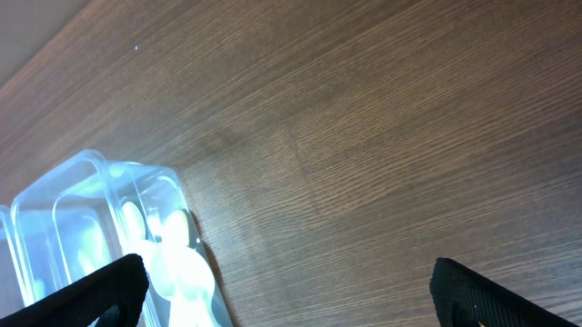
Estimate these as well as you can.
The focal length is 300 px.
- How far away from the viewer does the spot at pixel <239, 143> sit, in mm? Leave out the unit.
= 306
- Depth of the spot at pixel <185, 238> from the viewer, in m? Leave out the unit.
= 0.313
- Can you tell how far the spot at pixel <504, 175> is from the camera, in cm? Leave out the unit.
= 22.4
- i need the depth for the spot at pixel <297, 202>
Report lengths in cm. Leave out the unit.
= 28.2
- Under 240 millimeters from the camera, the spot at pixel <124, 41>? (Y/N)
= N
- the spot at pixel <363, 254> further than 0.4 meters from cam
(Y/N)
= N
